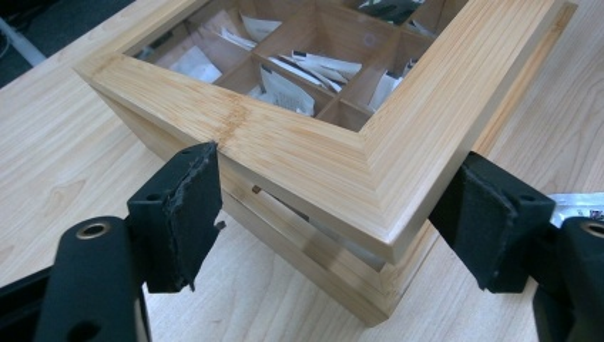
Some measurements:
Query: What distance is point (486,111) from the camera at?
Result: 89 mm
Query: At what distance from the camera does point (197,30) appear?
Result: 224 mm
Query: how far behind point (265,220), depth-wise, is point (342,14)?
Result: 72 mm
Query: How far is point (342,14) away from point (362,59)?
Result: 34 mm
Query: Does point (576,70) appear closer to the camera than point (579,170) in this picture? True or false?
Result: False
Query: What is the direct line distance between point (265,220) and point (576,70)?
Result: 299 mm
